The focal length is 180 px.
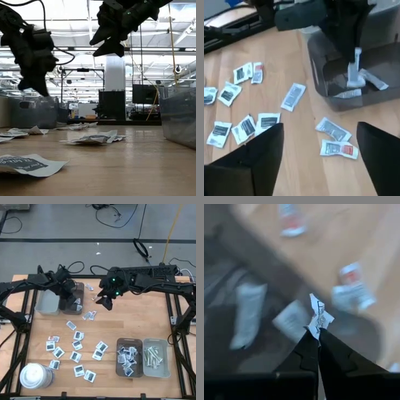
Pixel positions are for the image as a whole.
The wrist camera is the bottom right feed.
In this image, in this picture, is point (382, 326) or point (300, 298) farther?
point (382, 326)

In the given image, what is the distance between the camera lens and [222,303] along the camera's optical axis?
0.171 metres

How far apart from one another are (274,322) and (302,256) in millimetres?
85

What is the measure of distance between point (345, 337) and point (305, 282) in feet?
0.285

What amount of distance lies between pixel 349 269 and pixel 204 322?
181 millimetres

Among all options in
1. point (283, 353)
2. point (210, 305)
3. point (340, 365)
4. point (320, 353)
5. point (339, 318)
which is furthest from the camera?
point (339, 318)

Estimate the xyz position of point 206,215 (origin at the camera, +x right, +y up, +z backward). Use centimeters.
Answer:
(-9.5, 8.6, -17.3)

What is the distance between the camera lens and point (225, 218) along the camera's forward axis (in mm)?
180

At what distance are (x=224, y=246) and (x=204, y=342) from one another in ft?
0.314

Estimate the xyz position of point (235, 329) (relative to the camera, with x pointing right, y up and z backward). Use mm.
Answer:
(-66, -28, -173)

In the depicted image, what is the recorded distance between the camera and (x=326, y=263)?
0.223m

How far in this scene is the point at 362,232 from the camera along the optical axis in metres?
0.251

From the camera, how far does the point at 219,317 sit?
169mm

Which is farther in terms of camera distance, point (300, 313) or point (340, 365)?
point (300, 313)

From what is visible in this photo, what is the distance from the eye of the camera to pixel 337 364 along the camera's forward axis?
0.215 feet

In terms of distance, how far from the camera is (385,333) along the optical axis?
0.824 ft

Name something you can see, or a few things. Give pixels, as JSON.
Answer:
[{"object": "small white packet", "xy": [318, 317]}]

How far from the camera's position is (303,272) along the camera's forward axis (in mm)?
209
